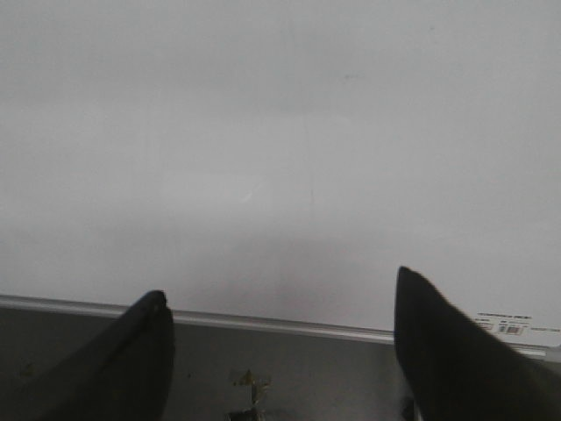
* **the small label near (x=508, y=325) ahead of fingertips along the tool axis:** 9.0in
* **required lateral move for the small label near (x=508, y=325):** right
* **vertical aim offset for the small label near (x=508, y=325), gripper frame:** down by 6.7in
